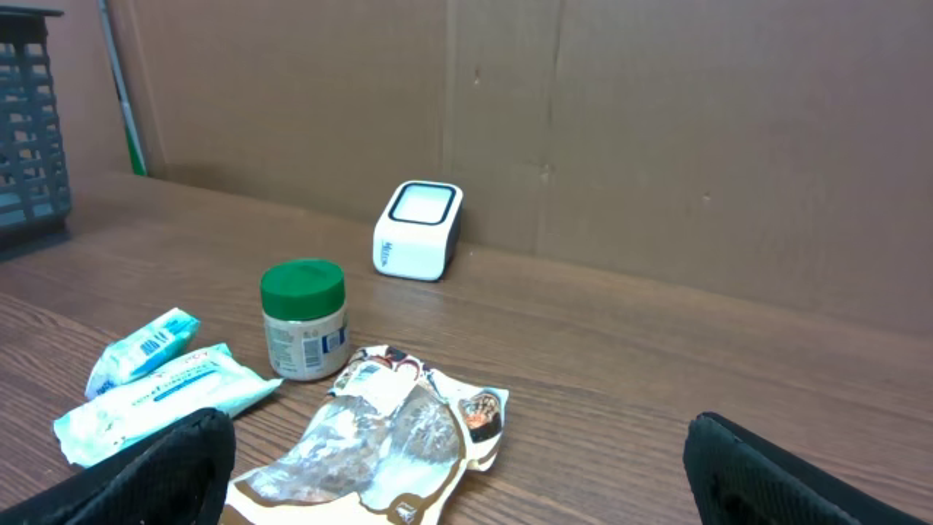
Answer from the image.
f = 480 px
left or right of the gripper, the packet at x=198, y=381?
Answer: Easy: left.
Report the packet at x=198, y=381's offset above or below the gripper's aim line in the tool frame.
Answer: It's 15.2 cm down.
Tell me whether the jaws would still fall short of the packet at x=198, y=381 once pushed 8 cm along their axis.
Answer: Yes
